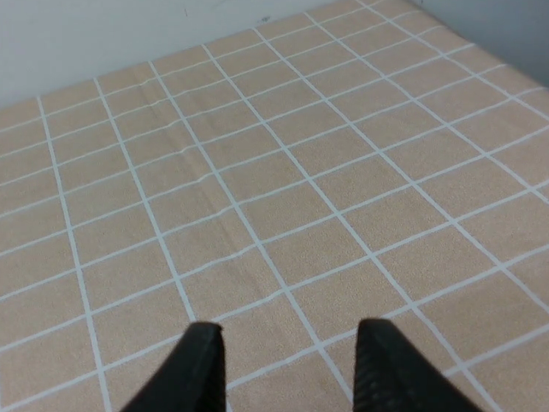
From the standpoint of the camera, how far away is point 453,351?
0.947ft

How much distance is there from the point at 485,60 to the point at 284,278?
243 millimetres

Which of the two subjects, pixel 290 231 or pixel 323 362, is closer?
pixel 323 362

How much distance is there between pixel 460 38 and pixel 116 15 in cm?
27.5

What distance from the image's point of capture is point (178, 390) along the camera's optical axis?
0.090 meters

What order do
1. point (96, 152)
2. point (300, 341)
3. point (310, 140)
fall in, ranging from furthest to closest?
point (96, 152), point (310, 140), point (300, 341)

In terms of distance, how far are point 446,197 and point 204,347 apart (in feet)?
0.938

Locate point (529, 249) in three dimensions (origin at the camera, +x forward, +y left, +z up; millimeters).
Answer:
(327, -123, -21)

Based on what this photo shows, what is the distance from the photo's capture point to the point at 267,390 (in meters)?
0.289

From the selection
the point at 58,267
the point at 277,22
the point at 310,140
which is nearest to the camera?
the point at 58,267

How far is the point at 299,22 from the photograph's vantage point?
1.910 feet

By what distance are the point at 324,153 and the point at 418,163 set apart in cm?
5.9

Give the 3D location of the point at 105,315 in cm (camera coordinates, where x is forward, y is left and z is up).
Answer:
(34.1, 8.6, -5.6)

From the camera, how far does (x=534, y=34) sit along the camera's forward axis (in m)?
0.702

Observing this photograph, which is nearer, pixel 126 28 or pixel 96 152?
pixel 96 152

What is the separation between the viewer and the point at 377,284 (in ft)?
1.070

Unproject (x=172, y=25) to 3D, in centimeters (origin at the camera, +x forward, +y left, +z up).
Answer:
(56.6, 8.7, 15.4)

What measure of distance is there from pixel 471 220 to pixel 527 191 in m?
0.037

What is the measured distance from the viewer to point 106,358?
319 millimetres

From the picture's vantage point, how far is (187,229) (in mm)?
384

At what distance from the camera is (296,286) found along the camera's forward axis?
334 millimetres

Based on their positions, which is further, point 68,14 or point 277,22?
point 277,22

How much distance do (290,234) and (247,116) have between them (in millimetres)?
137
